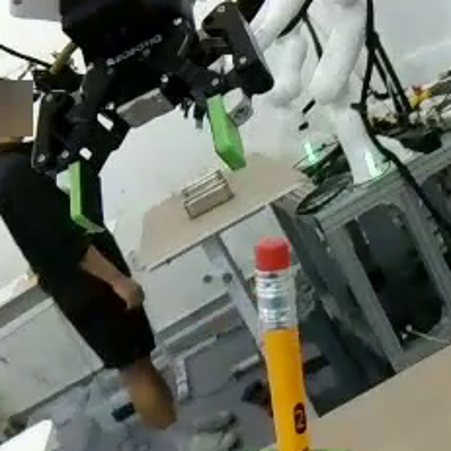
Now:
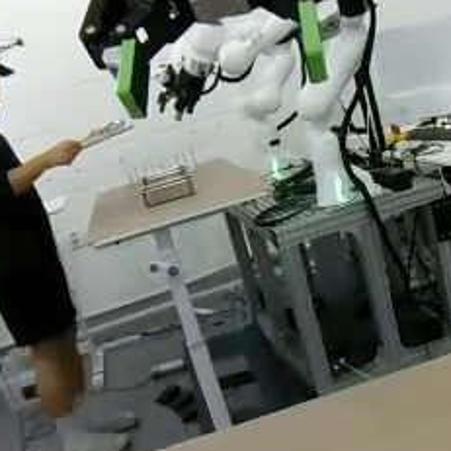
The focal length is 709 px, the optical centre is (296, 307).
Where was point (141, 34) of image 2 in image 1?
[85, 152]
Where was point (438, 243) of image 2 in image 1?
out of view
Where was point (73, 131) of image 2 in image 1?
hidden
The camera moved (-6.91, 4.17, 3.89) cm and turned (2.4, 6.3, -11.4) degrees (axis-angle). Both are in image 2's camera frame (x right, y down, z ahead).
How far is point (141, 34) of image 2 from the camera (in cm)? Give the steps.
Match in image 1: (85, 152)
Lens distortion: too large to triangulate
Estimated depth ≈ 35.4 cm
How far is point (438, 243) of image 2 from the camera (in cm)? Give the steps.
Match in image 1: out of view, so can't triangulate
Estimated depth ≈ 253.4 cm
